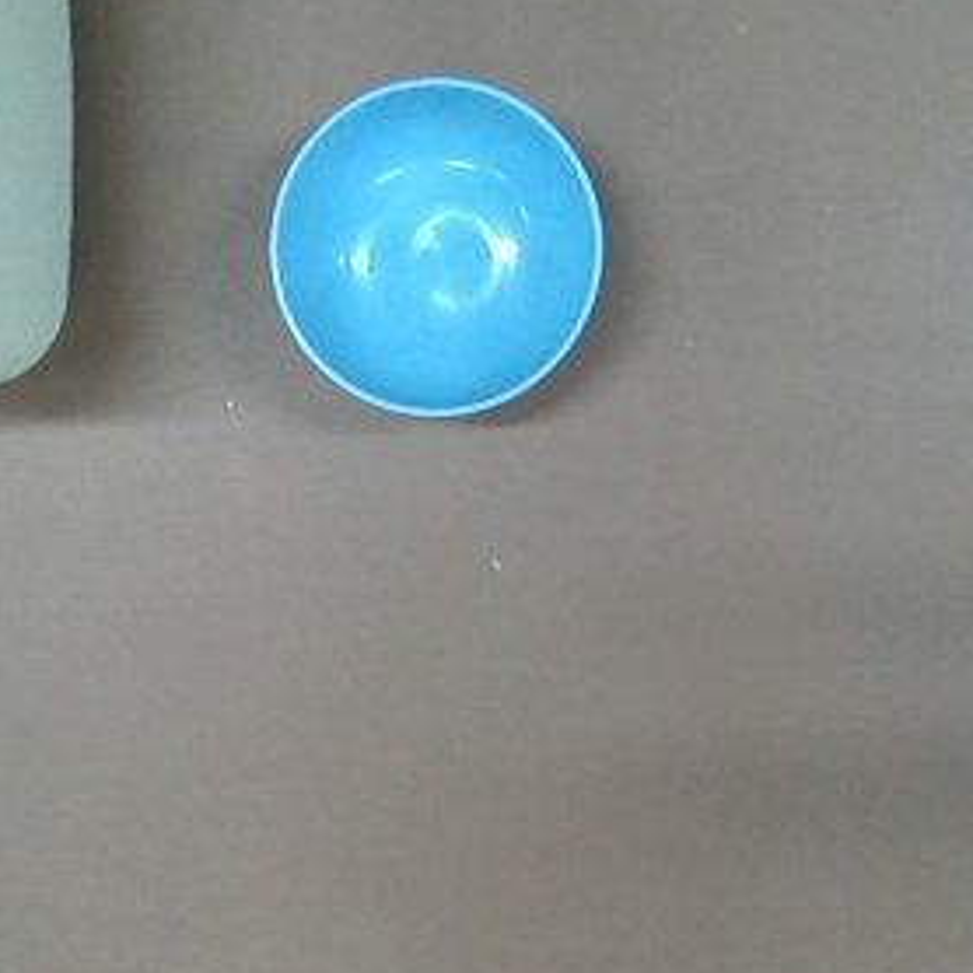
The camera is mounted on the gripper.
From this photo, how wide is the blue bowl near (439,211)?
Around 13.5cm, I'd say.
